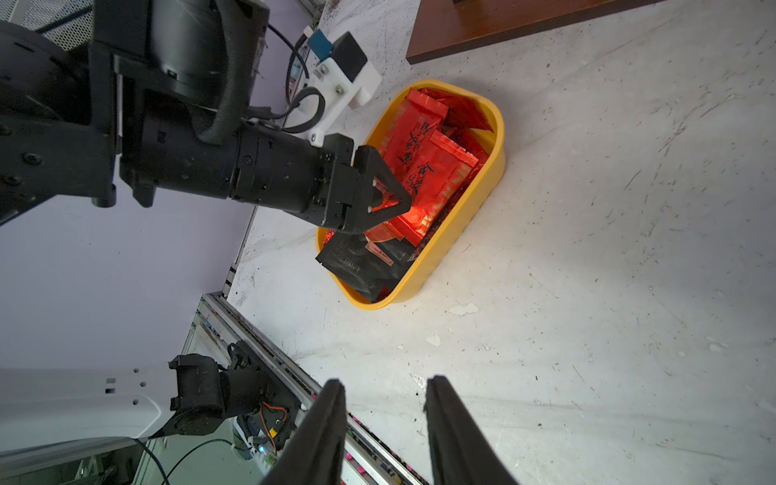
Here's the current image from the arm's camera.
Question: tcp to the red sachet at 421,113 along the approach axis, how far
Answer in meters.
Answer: 0.265 m.

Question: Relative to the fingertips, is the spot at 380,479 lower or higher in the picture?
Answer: In the picture, the spot at 380,479 appears lower than the fingertips.

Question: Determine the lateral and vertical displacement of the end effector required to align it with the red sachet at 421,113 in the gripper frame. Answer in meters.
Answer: I'd say 0.040 m to the right and 0.067 m up.

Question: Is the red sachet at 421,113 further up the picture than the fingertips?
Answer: Yes.

